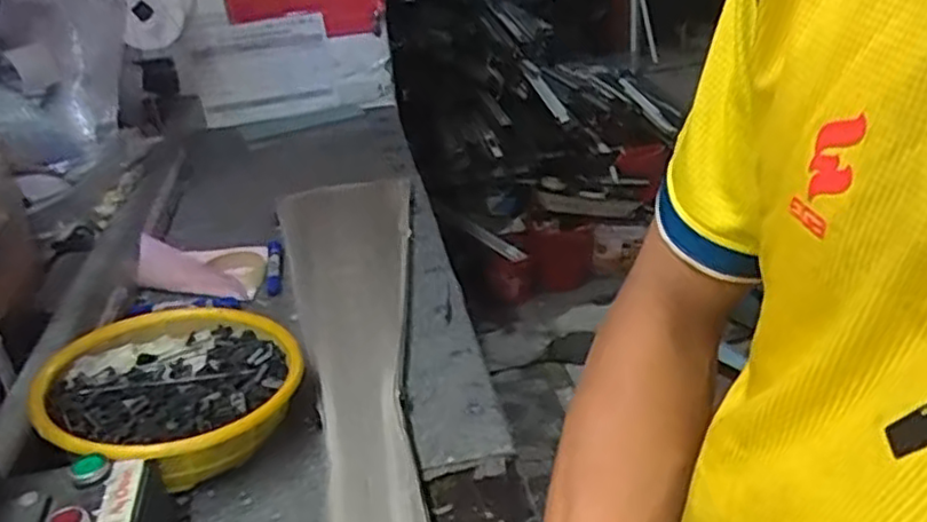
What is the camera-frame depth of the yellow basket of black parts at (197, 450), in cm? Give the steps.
Edges: (28, 391), (297, 389)
Actual size across the view ≈ 25.4 cm
Size in the image = √((297 − 28)² + (391 − 389)²) = 269 px
Focal length ≈ 750 px
Depth = focal length × actual size ÷ size in the image = 750 × 25.4 ÷ 269 = 70.8 cm
